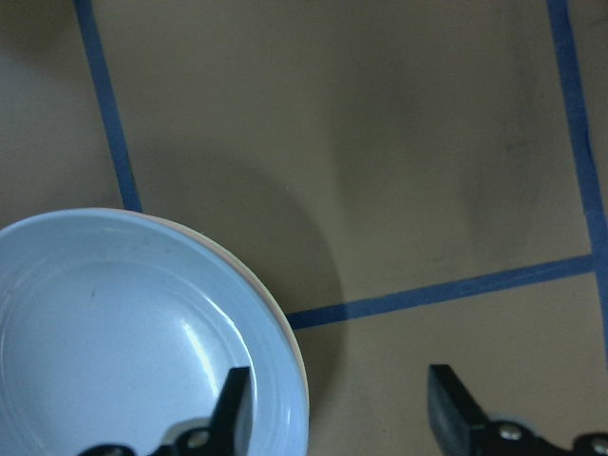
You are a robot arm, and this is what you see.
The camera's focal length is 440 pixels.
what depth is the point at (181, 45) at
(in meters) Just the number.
0.241

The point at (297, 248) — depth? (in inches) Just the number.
9.7

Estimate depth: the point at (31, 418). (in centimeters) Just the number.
25.8

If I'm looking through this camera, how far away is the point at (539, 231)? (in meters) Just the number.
0.235

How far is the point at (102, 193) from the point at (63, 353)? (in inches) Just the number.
3.8

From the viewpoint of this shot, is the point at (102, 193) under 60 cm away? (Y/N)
Y

